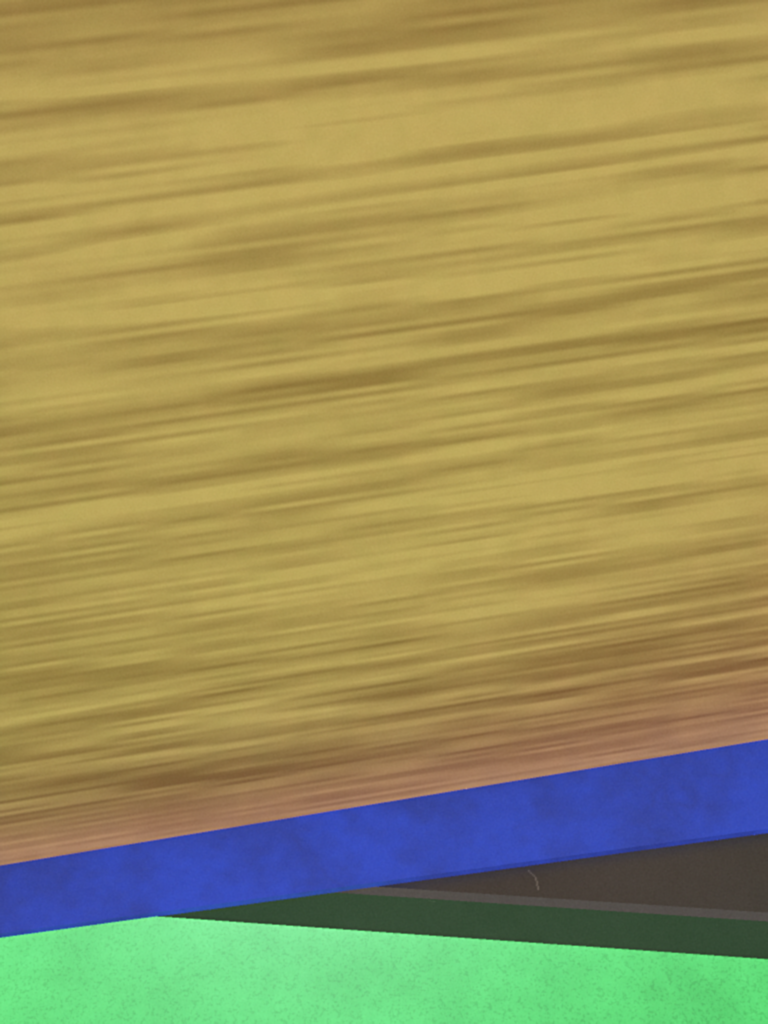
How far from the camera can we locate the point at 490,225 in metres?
0.337

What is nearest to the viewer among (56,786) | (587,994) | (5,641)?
(5,641)

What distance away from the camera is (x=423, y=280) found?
1.131 feet

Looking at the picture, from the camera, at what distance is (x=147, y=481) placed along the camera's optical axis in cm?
37.3

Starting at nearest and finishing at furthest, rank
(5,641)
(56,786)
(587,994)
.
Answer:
(5,641), (56,786), (587,994)

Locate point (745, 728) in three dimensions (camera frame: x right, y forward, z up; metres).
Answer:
(0.130, 0.491, -0.078)

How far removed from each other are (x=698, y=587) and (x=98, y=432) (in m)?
0.197

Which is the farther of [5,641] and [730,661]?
[730,661]

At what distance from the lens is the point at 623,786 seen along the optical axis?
485 millimetres

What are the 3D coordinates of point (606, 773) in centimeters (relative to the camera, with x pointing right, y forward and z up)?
(8.0, 49.0, -9.3)

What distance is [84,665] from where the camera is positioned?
416 millimetres

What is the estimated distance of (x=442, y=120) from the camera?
1.040 ft

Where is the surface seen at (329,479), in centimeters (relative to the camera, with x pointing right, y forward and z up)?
(-1.5, 38.3, 0.9)

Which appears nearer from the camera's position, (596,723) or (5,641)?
(5,641)

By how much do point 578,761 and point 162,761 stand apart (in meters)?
0.147

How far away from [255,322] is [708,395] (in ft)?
0.429

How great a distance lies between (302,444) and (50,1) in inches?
5.24

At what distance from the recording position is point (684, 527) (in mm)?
418

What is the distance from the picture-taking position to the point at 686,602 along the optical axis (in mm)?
441

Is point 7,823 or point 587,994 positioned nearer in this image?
point 7,823

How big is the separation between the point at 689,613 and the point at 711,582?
14 millimetres

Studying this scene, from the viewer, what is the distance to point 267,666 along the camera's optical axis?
0.430 meters

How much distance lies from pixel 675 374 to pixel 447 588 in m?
0.096
